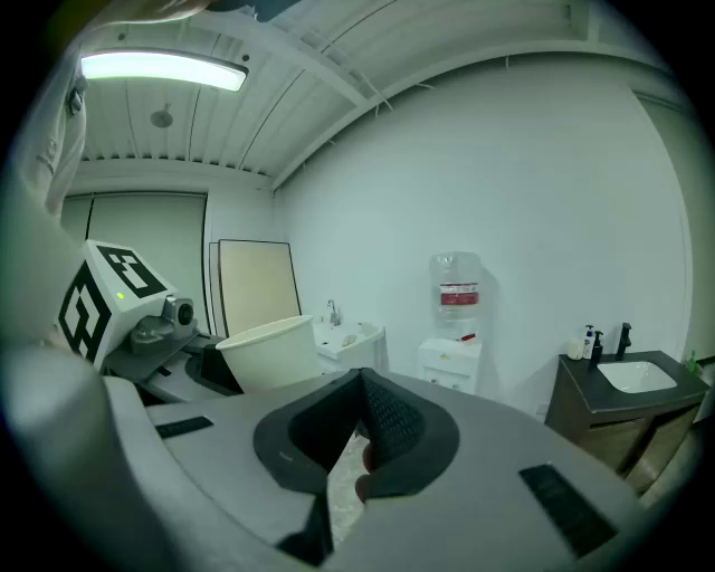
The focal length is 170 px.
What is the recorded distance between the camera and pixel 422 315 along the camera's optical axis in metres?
1.056

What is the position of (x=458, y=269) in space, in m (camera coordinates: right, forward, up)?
(0.458, 0.716, 0.068)

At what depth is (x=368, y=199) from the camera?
4.254ft

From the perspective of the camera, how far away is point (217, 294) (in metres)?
1.628

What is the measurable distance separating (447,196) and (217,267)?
2.364 meters

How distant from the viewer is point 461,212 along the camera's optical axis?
86.1 centimetres

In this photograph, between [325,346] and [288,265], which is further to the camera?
[288,265]

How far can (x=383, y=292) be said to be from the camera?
1244 mm

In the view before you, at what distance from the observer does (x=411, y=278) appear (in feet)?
3.599

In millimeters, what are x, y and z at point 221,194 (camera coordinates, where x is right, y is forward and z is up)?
(-1905, 1794, 1242)

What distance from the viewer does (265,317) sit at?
177.3 cm

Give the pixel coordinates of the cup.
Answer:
(268, 351)

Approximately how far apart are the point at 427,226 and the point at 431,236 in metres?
0.074

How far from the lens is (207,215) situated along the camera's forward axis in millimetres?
1655

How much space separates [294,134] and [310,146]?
0.984ft

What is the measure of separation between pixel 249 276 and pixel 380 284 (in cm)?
148.5

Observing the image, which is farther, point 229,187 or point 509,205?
point 229,187
